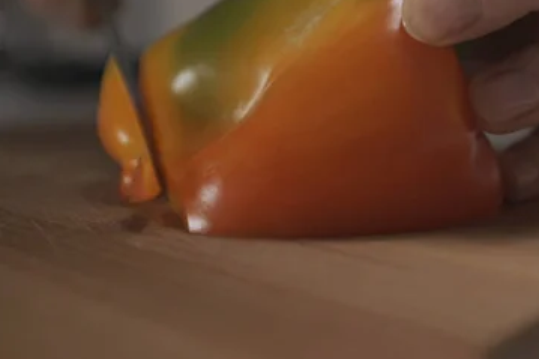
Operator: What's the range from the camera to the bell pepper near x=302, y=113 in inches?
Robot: 13.7 inches.
